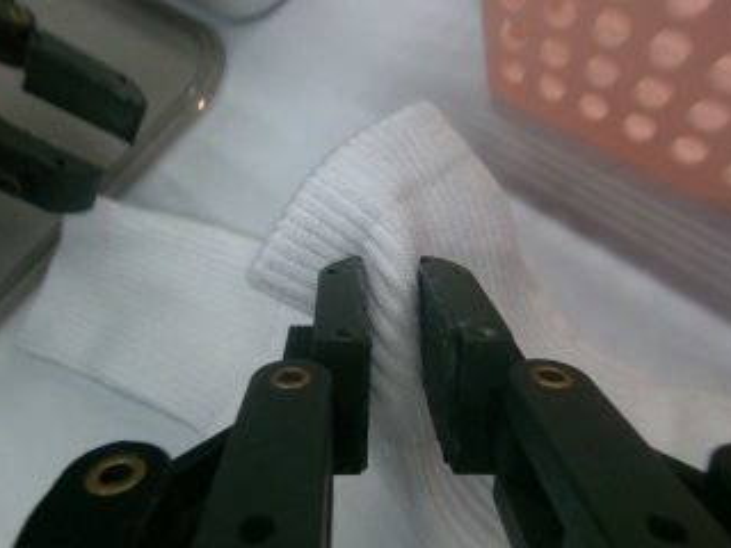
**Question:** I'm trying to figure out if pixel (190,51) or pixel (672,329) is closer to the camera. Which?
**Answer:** Pixel (672,329)

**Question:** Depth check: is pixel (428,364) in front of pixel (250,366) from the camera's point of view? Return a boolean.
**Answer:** True

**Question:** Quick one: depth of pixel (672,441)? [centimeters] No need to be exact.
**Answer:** 12 cm

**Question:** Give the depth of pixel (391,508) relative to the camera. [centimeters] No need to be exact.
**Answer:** 15 cm

